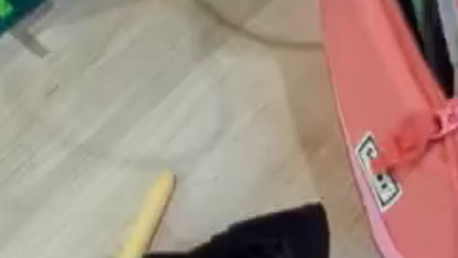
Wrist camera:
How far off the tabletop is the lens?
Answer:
35.9 centimetres
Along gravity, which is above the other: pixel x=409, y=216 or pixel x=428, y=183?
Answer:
Pixel x=428, y=183
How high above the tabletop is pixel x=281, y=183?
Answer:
0.0 centimetres
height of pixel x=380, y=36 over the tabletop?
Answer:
8.8 centimetres
